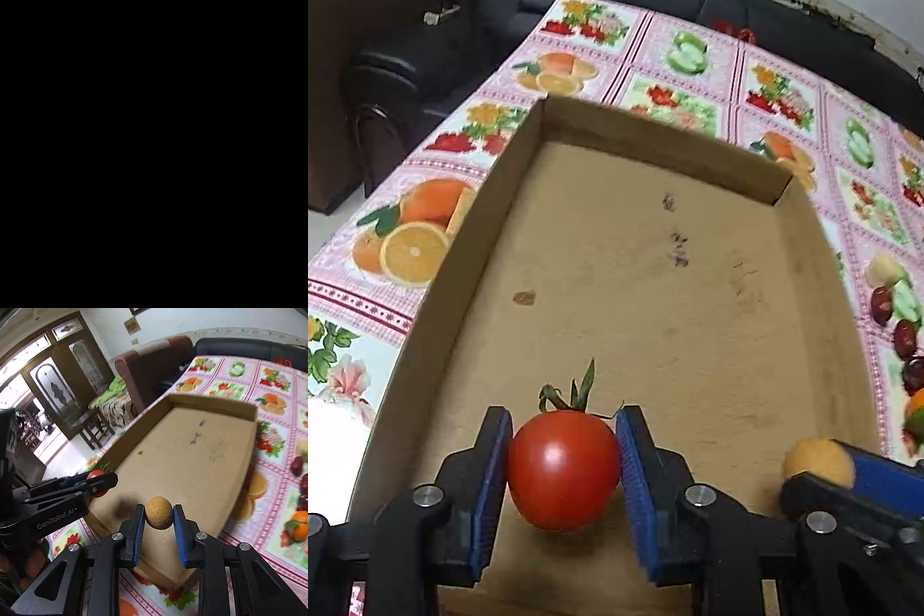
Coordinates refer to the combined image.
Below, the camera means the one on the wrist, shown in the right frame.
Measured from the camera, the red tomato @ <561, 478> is 95 mm away.
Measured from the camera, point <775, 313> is 238 mm away.
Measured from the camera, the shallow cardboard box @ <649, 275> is 227 mm away.
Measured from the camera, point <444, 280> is 158 mm away.
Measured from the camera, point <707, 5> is 1098 mm away.
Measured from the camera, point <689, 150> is 288 mm away.
